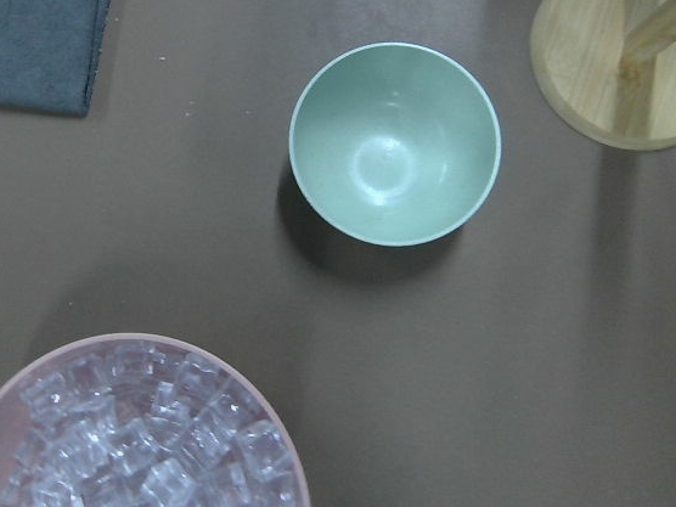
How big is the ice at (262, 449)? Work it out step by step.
True span ≈ 3.0 cm
Edges: (251, 424), (275, 476)
Apparent span = √((275 - 251)² + (476 - 424)²) = 57 px
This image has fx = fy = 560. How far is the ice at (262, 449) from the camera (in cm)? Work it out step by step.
Depth = focal length × true span / apparent span = 560 × 3.0 / 57 = 29.5 cm
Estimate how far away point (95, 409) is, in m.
0.341
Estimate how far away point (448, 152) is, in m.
0.391
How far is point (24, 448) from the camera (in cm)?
34.1
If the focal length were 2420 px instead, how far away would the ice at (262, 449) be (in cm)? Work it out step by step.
Depth = focal length × true span / apparent span = 2420 × 3.0 / 57 = 127.4 cm
